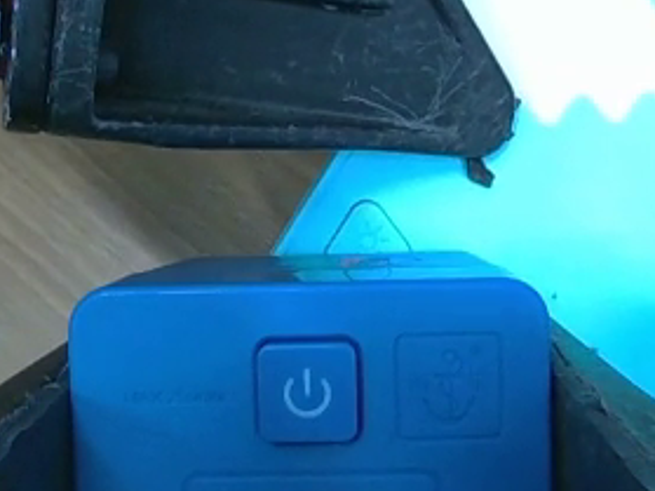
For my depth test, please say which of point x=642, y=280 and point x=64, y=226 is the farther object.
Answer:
point x=64, y=226
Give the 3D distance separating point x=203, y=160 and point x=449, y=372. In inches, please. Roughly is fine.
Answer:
4
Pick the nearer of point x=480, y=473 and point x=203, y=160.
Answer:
point x=480, y=473
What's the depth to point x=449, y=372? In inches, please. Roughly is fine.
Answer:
4
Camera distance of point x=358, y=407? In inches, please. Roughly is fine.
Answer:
4
